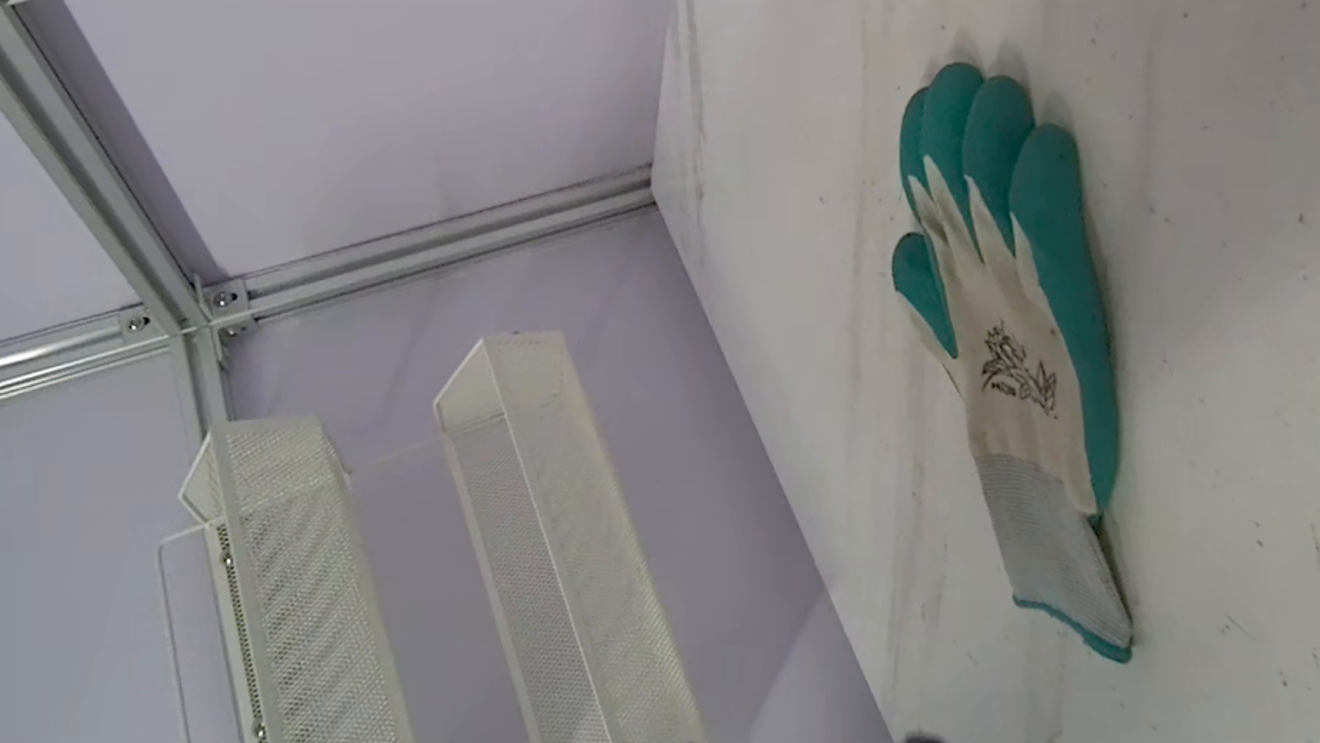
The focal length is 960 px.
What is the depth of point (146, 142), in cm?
62.9
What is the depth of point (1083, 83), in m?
0.331
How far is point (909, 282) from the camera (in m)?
0.444
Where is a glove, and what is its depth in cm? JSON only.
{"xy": [989, 270], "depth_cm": 37.9}
